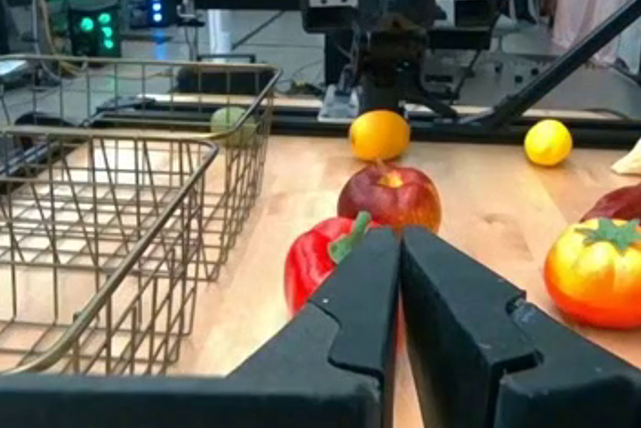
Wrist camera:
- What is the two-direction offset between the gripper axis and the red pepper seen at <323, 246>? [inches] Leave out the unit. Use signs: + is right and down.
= -0.8, 3.9
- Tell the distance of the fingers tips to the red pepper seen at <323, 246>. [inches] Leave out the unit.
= 8.4
